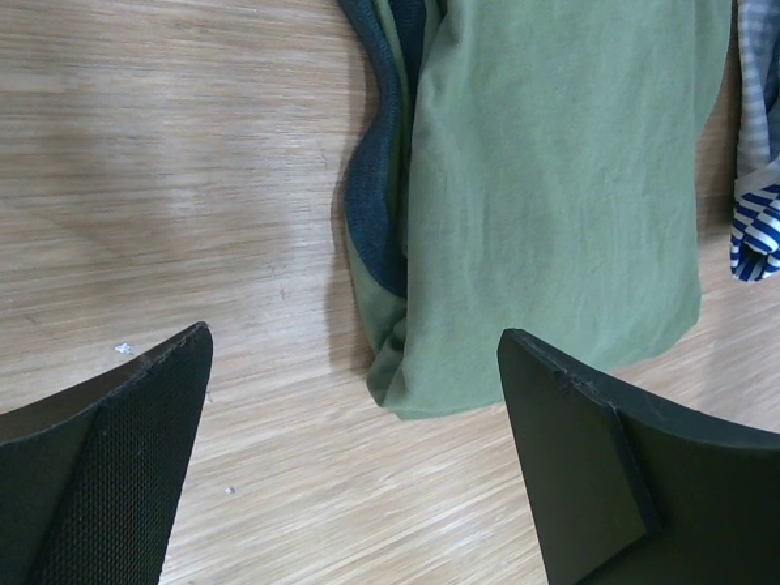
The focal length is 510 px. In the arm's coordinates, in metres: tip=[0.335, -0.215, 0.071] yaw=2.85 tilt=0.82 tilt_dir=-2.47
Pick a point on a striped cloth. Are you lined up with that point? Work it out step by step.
Striped cloth: at (759, 218)
Spot straight below the gripper: (280, 290)
Offset right in the picture ≈ 0.310 m
Offset up in the picture ≈ 0.014 m
Picture right, in the arm's axes = (cos(yaw), sin(yaw)) = (cos(2.85), sin(2.85)) = (-0.958, 0.287)
Picture up, in the arm's axes = (-sin(yaw), cos(yaw)) = (-0.287, -0.958)
Move = offset right * picture right + offset up * picture up = 0.310 * (-0.958, 0.287) + 0.014 * (-0.287, -0.958) = (-0.301, 0.076) m
New position = tip + move = (0.335, -0.215) + (-0.301, 0.076) = (0.034, -0.139) m
Length of the move = sqrt((-0.301)^2 + 0.076^2) = 0.310 m
Lined up (within 0.02 m)? 0.310 >= 0.02, so no
